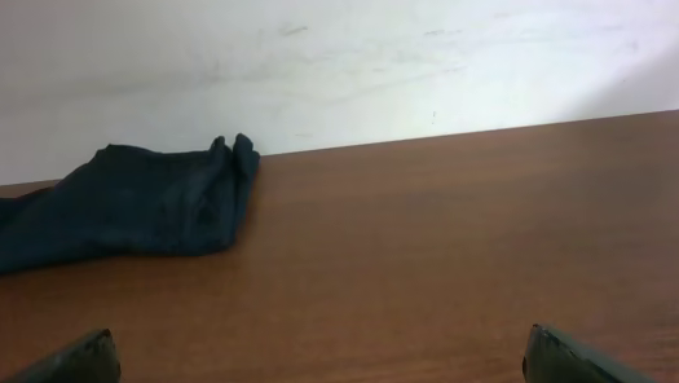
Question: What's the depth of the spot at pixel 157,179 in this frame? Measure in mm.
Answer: about 522 mm

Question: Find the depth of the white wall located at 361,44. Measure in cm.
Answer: about 57.3 cm

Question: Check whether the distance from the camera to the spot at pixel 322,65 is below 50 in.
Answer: yes

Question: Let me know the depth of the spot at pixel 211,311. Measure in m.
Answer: about 0.365 m

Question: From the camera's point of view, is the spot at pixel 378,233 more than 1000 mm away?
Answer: no

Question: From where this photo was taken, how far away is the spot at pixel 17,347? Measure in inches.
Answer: about 13.7 in

